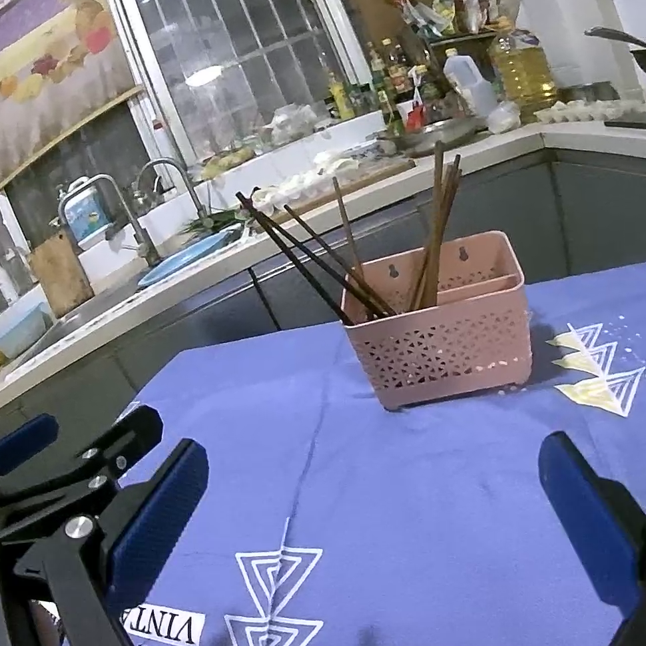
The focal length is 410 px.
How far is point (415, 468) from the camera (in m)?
0.330
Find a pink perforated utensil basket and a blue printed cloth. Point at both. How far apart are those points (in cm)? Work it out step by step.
Pink perforated utensil basket: at (470, 342), depth ≈ 35.9 cm
Blue printed cloth: at (370, 571), depth ≈ 26.0 cm
Difference in the image plane ≈ 18.4 cm
Depth difference = 35.9 - 26.0 = 9.9 cm
Straight-line distance = √(difference in the image plane² + depth difference²) = √(18.4² + 9.9²) = 20.9 cm
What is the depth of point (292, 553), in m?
0.293
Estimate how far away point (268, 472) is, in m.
0.382
